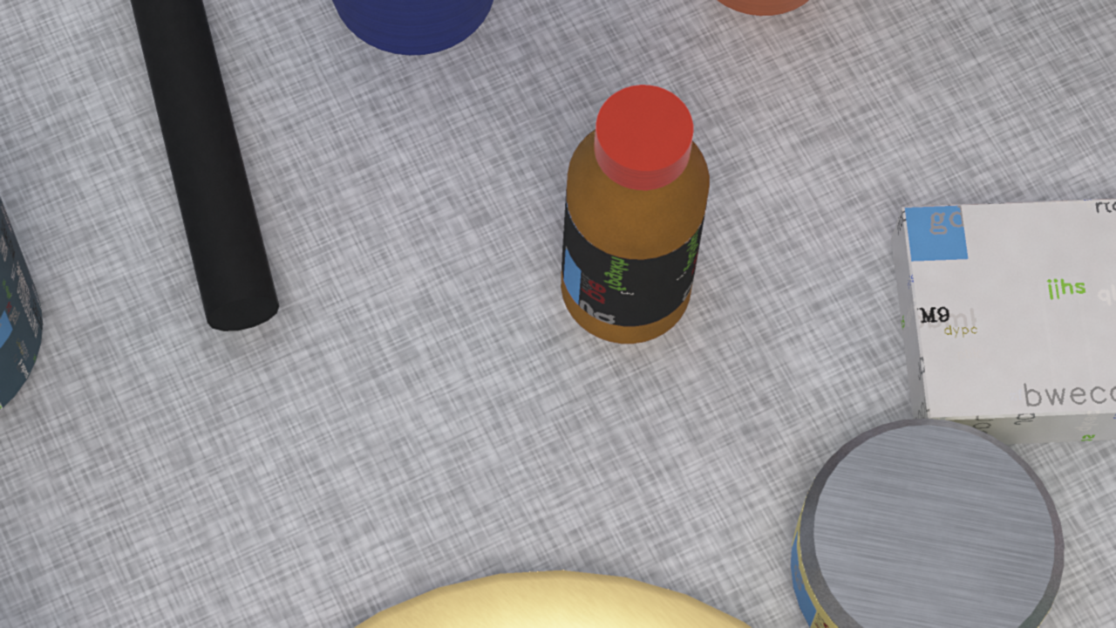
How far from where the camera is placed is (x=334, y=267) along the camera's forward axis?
2.889ft

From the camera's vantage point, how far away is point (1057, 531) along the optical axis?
0.812 meters

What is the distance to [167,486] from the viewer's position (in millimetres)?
846

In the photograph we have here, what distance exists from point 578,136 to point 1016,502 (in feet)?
0.680

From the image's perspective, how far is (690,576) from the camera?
0.838 metres

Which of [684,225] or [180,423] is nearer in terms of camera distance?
[684,225]

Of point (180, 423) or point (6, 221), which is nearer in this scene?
point (6, 221)

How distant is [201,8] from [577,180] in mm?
179

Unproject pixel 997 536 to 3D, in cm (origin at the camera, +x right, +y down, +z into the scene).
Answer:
(14.0, 7.1, 80.9)

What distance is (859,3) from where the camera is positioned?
0.930m

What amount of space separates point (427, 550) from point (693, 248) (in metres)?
0.133

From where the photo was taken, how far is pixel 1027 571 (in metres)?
0.804

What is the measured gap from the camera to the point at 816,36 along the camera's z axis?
92.3 centimetres

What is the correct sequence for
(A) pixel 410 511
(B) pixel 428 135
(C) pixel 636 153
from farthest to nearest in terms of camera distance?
(B) pixel 428 135, (A) pixel 410 511, (C) pixel 636 153

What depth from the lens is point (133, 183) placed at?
89.2cm

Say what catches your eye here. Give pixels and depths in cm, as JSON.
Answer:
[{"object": "can", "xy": [927, 533], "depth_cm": 80.9}]

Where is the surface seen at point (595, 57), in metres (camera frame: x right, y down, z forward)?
(0.014, -0.093, 0.918)

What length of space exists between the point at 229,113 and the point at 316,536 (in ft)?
0.508
